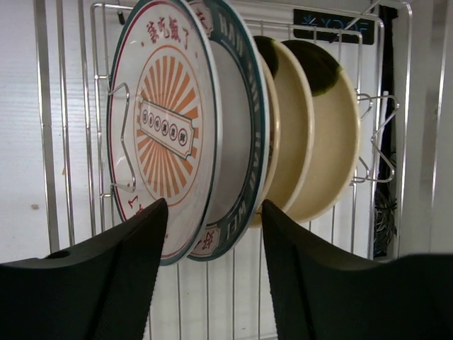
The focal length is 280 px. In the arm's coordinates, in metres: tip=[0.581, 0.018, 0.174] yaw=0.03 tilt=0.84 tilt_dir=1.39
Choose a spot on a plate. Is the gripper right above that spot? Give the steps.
Plate: pixel (164, 136)
Where the gripper would land: (214, 205)
Gap right in the image ≈ -0.026 m
Gap up in the image ≈ 0.040 m
Image right, in the arm's axes = (cos(yaw), sin(yaw)) = (cos(0.03), sin(0.03)) = (1.000, 0.030)
Image up, in the arm's axes = (-sin(yaw), cos(yaw)) = (-0.030, 1.000)
Move = gap right × image right + gap up × image up = -0.026 × (1.000, 0.030) + 0.040 × (-0.030, 1.000) = (-0.027, 0.039) m
Target = tip + move = (0.581, 0.018) + (-0.027, 0.039) = (0.554, 0.057) m
Length of the move = √((-0.027)² + 0.039²) = 0.047 m
Lined up (within 0.02 m)? 0.047 ≥ 0.02, so no
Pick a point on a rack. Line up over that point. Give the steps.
Rack: pixel (217, 300)
Where the gripper would land: (214, 205)
Gap right in the image ≈ 0.035 m
Gap up in the image ≈ -0.144 m
Image right, in the arm's axes = (cos(yaw), sin(yaw)) = (cos(0.03), sin(0.03)) = (1.000, 0.030)
Image up, in the arm's axes = (-sin(yaw), cos(yaw)) = (-0.030, 1.000)
Move = gap right × image right + gap up × image up = 0.035 × (1.000, 0.030) + (-0.144) × (-0.030, 1.000) = (0.039, -0.143) m
Target = tip + move = (0.581, 0.018) + (0.039, -0.143) = (0.620, -0.125) m
Length of the move = √(0.039² + (-0.143)²) = 0.148 m
Lined up already (within 0.02 m)? 0.148 ≥ 0.02, so no
